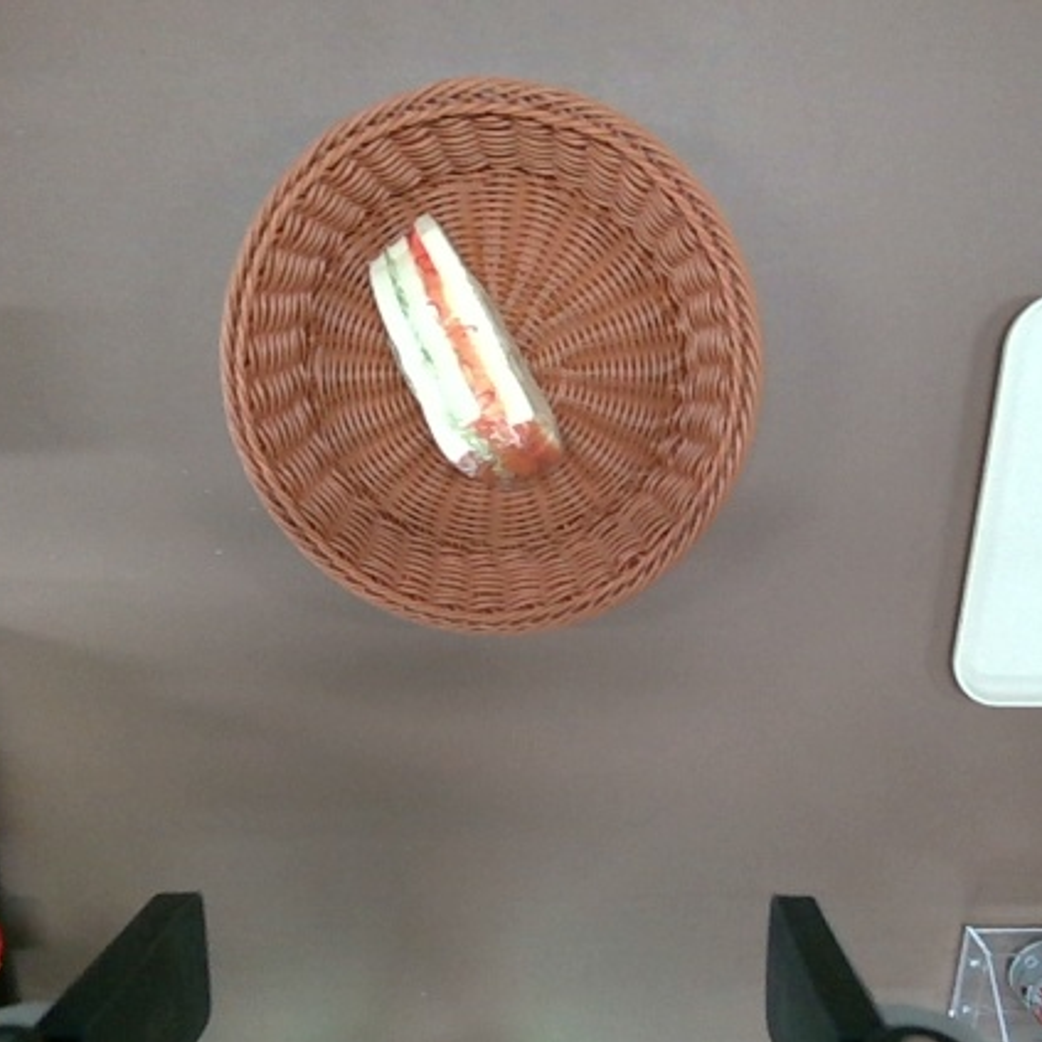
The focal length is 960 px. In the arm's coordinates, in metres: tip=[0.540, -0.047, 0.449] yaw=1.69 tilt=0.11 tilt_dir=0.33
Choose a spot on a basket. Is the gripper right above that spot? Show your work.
Basket: pixel (316, 471)
Going straight down, the gripper lands at: (524, 495)
Error right in the picture: about -0.122 m
Error up in the picture: about 0.019 m
Picture right, in the arm's axes = (cos(yaw), sin(yaw)) = (cos(1.69), sin(1.69)) = (-0.119, 0.993)
Picture up, in the arm's axes = (-sin(yaw), cos(yaw)) = (-0.993, -0.119)
Move = error right * picture right + error up * picture up = -0.122 * (-0.119, 0.993) + 0.019 * (-0.993, -0.119) = (-0.004, -0.123) m
Target = tip + move = (0.540, -0.047) + (-0.004, -0.123) = (0.536, -0.170) m
Length of the move = sqrt((-0.004)^2 + (-0.123)^2) = 0.123 m
Lined up (within 0.02 m)? 0.123 >= 0.02, so no
